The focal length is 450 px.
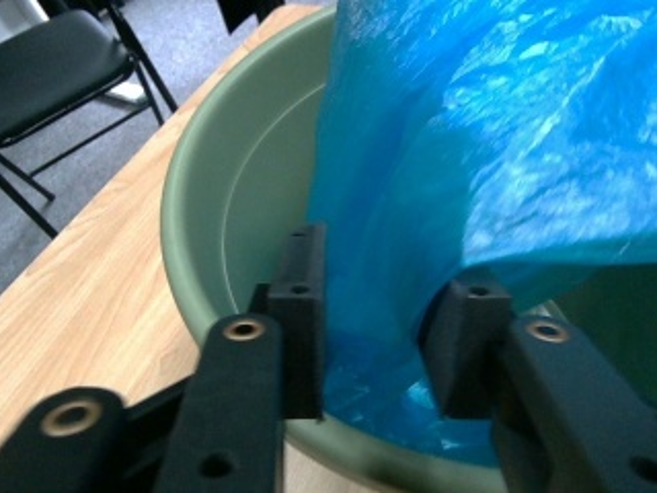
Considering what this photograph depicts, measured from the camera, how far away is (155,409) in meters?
0.065

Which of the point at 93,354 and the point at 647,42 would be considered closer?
the point at 647,42

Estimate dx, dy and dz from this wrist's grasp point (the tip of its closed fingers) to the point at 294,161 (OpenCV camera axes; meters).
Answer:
(-0.027, -0.049, 0.107)

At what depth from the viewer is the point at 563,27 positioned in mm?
92

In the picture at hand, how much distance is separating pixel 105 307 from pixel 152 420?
0.349 meters

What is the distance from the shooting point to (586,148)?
0.082m

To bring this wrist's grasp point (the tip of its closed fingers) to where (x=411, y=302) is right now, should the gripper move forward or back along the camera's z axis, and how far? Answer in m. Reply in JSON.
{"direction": "back", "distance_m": 0.021}

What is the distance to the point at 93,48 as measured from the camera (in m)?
1.001

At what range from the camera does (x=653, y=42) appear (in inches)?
3.45

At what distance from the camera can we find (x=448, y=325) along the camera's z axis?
0.263ft

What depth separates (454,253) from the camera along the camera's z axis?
82 millimetres

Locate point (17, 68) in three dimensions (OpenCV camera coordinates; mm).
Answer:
(-714, -408, 1007)

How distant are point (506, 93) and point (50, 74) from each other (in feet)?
3.761

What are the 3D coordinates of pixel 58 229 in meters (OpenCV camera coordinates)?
(-0.801, -0.052, 1.306)

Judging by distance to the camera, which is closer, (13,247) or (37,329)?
(37,329)

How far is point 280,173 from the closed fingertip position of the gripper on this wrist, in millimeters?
114

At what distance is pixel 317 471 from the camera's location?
27.4 centimetres

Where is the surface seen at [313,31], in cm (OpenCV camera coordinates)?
(-0.7, -9.7, 20.0)

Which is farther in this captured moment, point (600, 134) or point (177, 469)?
point (600, 134)

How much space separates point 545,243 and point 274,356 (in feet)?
0.165

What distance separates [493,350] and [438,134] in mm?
43

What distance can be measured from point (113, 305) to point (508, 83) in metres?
0.367

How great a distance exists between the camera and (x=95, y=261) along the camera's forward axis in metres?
0.404

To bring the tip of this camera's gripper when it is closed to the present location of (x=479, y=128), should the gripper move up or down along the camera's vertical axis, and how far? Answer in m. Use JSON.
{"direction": "up", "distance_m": 0.029}

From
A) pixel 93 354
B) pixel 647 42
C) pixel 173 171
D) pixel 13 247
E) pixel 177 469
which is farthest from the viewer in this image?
pixel 13 247

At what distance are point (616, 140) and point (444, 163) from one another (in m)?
0.031

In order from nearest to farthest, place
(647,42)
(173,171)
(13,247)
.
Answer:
(647,42) < (173,171) < (13,247)
